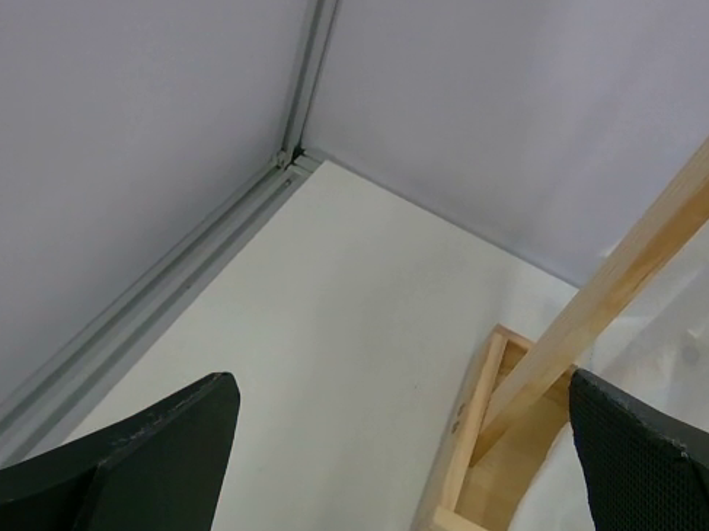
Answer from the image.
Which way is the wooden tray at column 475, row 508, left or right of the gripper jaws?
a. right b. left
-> a
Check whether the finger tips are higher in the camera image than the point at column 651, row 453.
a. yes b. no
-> a
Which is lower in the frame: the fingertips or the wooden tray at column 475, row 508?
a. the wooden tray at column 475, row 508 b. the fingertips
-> a
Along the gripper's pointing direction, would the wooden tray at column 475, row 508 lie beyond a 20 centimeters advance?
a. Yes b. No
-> b
